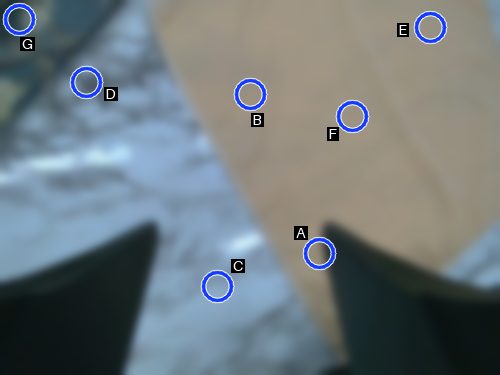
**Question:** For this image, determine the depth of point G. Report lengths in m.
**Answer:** 0.256

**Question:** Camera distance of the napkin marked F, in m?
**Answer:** 0.391

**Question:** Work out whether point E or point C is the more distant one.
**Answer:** point E

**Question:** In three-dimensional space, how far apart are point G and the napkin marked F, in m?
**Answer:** 0.355

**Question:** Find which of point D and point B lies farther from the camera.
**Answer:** point B

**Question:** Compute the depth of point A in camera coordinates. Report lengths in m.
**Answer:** 0.385

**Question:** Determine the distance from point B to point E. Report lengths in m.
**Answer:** 0.301

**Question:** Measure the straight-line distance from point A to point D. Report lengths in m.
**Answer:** 0.316

